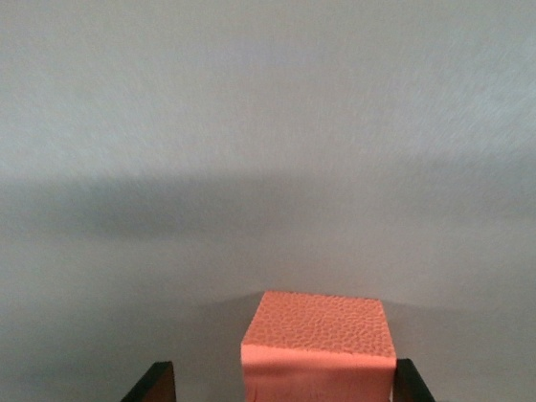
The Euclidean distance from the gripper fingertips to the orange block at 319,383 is 25 mm.
